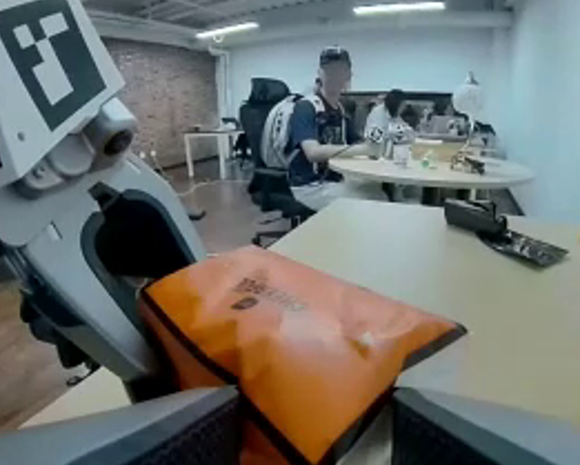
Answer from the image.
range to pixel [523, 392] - 24 centimetres.
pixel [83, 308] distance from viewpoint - 13 centimetres.
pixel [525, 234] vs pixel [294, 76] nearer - Pixel [525, 234].
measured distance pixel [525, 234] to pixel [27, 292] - 74 centimetres.
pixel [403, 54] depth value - 455 centimetres.
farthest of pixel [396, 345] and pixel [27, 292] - Pixel [27, 292].
